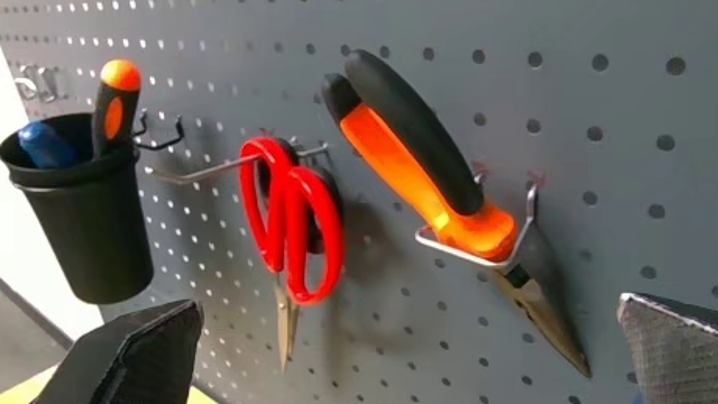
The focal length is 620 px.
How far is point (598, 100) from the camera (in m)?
0.207
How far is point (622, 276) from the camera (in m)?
0.230
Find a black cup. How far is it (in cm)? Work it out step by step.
Pixel: (88, 208)
Edges: (46, 230), (136, 180)
Size in the image = sqrt((136 - 46)**2 + (230 - 180)**2) = 103 px
Actual size ~ 6.7 cm
Depth = focal length * actual size / size in the image = 620 * 6.7 / 103 = 40.3 cm
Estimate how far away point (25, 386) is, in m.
0.630
